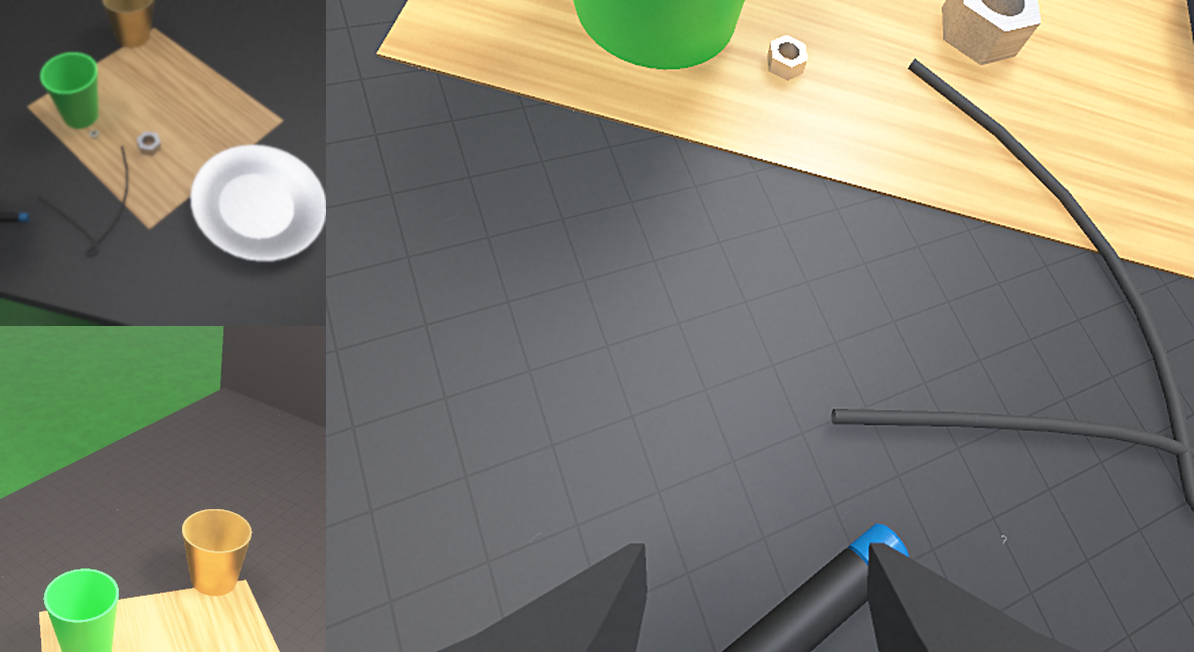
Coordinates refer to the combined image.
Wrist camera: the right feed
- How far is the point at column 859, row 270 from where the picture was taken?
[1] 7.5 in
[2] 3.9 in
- [1] 7.5 in
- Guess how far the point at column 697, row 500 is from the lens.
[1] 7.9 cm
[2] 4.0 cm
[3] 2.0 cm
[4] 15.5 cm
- [4] 15.5 cm
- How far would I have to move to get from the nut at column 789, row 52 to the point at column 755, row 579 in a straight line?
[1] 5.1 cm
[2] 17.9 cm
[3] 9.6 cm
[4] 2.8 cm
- [2] 17.9 cm
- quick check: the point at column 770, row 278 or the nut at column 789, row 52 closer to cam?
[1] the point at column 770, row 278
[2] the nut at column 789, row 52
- [1] the point at column 770, row 278
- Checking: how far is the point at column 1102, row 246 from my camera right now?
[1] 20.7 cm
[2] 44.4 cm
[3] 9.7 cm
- [1] 20.7 cm
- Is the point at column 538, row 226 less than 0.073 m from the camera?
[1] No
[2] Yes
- [1] No
